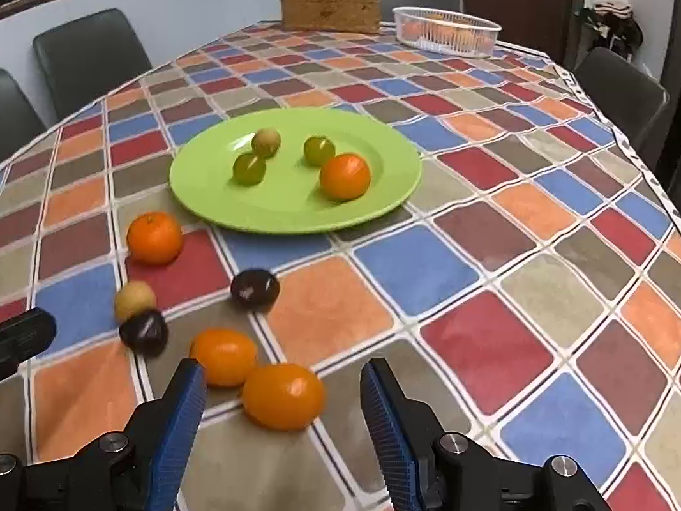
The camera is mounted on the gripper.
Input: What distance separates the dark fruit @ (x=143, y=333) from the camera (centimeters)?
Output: 20.6 cm
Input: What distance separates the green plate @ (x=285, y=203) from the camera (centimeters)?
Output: 30.9 cm
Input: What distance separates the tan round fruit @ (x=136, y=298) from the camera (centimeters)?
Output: 22.2 cm
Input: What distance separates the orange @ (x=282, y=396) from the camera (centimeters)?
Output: 16.8 cm
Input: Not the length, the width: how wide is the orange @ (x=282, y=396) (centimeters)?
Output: 3.8 cm
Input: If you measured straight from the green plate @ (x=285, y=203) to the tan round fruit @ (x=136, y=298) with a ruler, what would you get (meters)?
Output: 0.141 m
